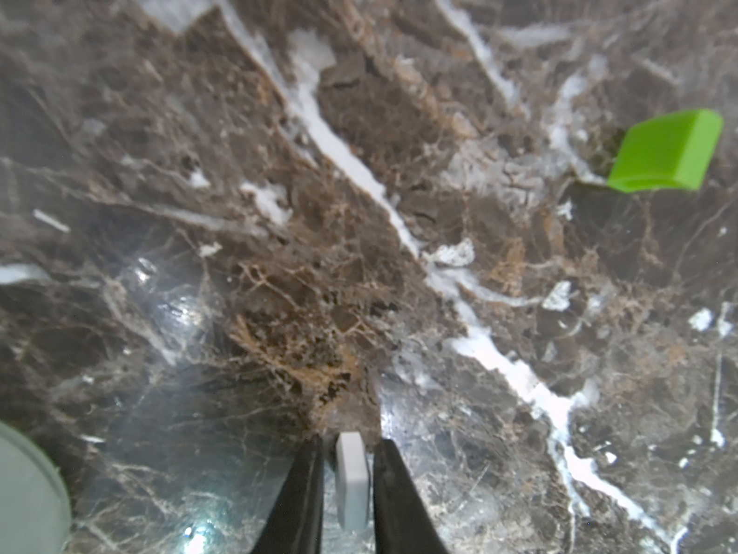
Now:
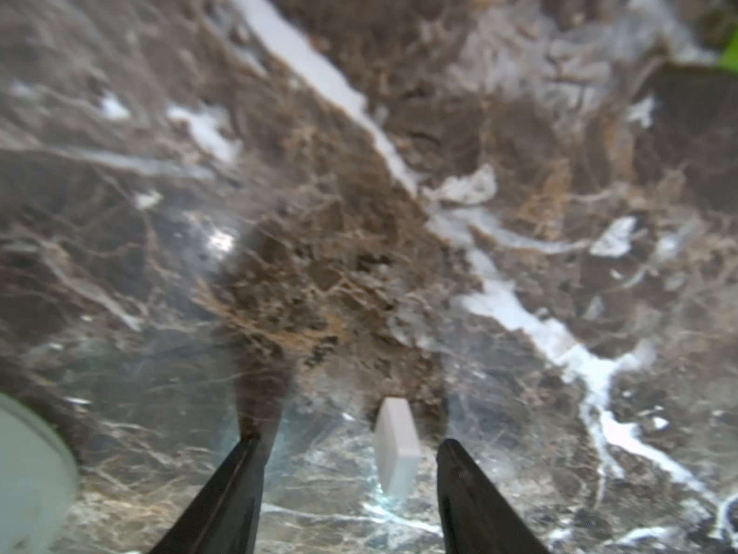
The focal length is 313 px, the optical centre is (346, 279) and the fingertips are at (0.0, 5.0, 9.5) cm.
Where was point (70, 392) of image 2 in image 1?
[87, 429]
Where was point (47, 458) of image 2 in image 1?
[49, 503]
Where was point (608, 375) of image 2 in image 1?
[566, 412]
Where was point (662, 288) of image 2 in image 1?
[596, 337]
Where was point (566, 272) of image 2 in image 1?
[527, 321]
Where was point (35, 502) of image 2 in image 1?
[36, 550]
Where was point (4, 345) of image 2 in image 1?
[35, 378]
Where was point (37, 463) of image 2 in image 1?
[40, 507]
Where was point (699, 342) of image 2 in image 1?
[628, 382]
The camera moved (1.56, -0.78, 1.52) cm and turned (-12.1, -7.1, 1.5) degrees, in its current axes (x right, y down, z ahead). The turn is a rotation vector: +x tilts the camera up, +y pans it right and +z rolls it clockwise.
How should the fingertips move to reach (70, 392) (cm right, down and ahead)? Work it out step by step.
In image 1: (87, 429)
Lens distortion: small
With the camera's turn undone = (87, 429) rotated by (12.1, 7.1, -1.5) degrees = (164, 351)
Disparity in x = 164 - 70 = 94 px
Pixels from centre = 164 - 346 = -182 px
Depth = (focal length * move right - pixels from centre * move ahead) / disparity = (313 * 1.56 - (-182) * 1.52) / 94 = (488.28 - (-276.64)) / 94 = 764.92 / 94 = 8.1 cm
Right of the camera: about -7.2 cm
Down from the camera: about 2.7 cm
From the fingertips = (right, down, depth) - fingertips = (-7.2, 2.7, 8.1) - (0.0, 5.0, 9.5) = (-7.2, -2.3, -1.4) cm
Between the fingers? no
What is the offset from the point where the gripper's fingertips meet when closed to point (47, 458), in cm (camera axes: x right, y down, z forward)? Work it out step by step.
In image 1: (49, 503)
Lens distortion: small
With the camera's turn undone = (49, 503) rotated by (12.1, 7.1, -1.5) degrees = (145, 406)
Disparity in x = 145 - 47 = 98 px
Pixels from centre = 145 - 346 = -201 px
Depth = (focal length * move right - pixels from centre * move ahead) / disparity = (313 * 1.56 - (-201) * 1.52) / 98 = (488.28 - (-305.52)) / 98 = 793.8 / 98 = 8.1 cm
Right of the camera: about -7.8 cm
Down from the camera: about 4.3 cm
From the fingertips = (right, down, depth) - fingertips = (-7.8, 4.3, 8.1) - (0.0, 5.0, 9.5) = (-7.8, -0.7, -1.4) cm
Between the fingers? no
